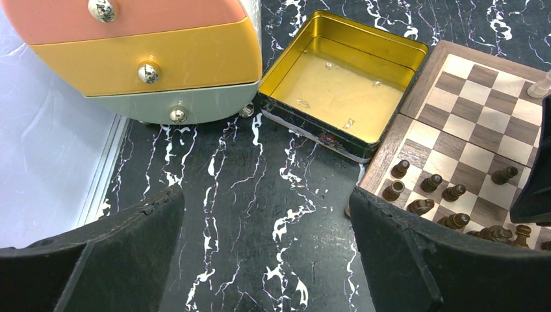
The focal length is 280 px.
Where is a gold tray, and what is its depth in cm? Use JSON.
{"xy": [325, 78], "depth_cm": 41.8}
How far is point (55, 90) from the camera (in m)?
0.375
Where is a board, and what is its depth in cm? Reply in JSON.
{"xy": [480, 117], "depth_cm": 33.9}
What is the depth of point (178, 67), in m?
0.291
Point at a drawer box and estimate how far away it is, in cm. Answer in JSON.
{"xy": [143, 65], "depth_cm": 28.1}
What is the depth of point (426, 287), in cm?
7.7
